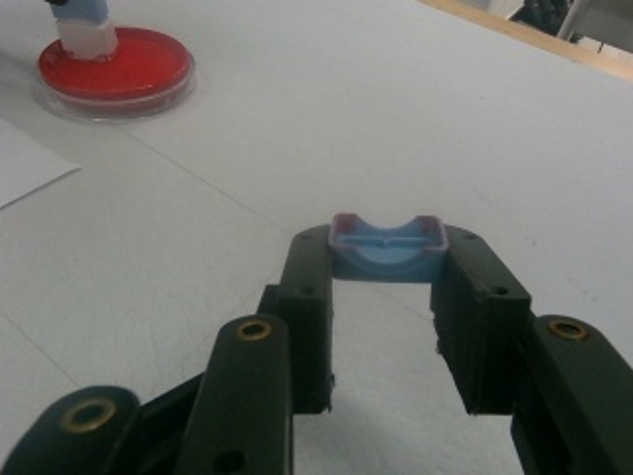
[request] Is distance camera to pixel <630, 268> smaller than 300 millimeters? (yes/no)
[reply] Yes.
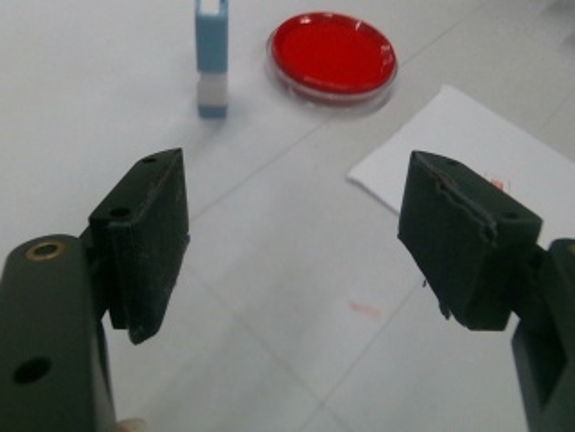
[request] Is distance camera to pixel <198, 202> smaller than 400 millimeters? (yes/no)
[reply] Yes.
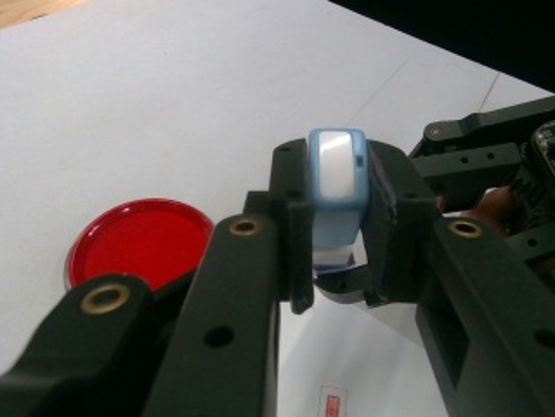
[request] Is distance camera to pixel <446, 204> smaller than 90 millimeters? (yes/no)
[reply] No.
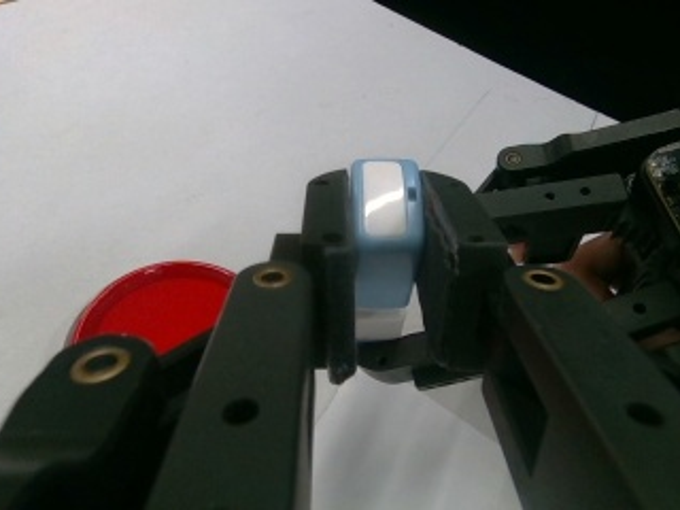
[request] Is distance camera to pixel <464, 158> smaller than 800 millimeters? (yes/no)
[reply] Yes.
